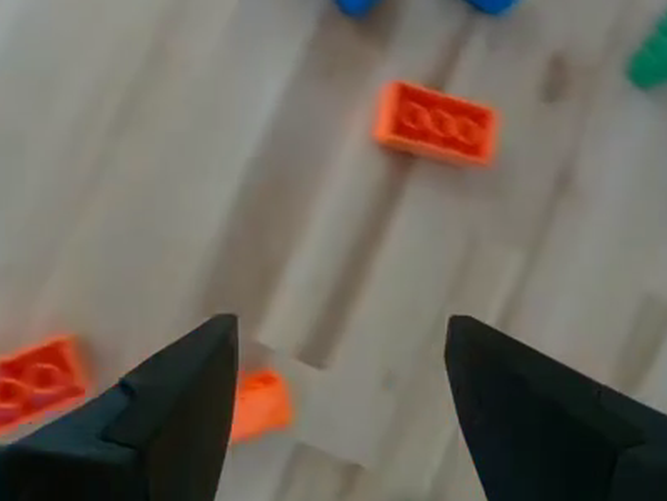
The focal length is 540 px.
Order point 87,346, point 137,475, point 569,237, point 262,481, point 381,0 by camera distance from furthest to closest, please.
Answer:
point 569,237 → point 381,0 → point 262,481 → point 87,346 → point 137,475

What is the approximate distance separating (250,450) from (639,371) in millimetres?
258

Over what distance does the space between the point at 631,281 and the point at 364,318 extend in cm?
18.7

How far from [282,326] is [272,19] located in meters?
0.166

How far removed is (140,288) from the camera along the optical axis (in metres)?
0.267

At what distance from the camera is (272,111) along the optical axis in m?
0.290

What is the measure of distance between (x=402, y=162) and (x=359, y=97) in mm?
44

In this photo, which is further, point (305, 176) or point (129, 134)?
point (305, 176)

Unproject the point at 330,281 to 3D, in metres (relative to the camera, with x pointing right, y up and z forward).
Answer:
(-0.002, -0.017, 0.299)

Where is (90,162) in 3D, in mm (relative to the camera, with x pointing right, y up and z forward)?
(-120, 43, 260)

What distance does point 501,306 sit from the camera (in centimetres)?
33.2

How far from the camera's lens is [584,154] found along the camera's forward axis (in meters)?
0.353

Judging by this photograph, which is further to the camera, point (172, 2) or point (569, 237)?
point (569, 237)

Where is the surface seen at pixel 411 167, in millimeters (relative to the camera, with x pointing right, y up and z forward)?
(44, 48, 315)

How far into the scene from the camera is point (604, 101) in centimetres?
35.8

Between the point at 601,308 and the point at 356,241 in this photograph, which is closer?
the point at 356,241

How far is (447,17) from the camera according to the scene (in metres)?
0.324

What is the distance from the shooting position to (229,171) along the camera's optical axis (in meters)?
0.282

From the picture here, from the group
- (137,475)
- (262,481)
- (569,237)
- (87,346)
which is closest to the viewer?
(137,475)

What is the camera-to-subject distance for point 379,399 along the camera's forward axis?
12.07 inches

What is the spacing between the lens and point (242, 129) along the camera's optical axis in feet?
0.934

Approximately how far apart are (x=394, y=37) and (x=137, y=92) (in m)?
0.148

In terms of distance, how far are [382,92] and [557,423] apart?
0.263 meters
